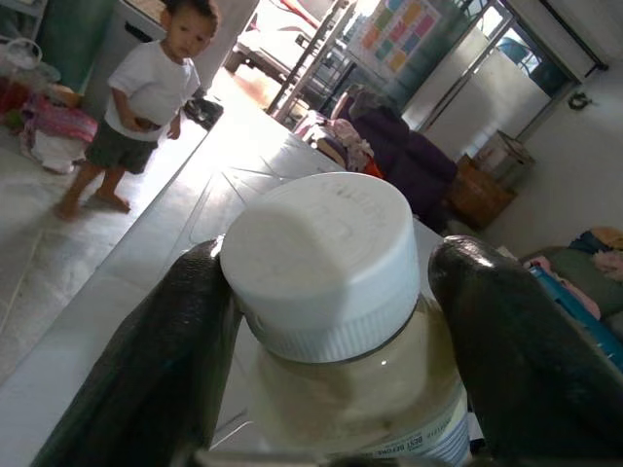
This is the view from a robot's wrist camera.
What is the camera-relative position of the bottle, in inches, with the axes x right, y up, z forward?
(0.3, -1.1, 3.0)
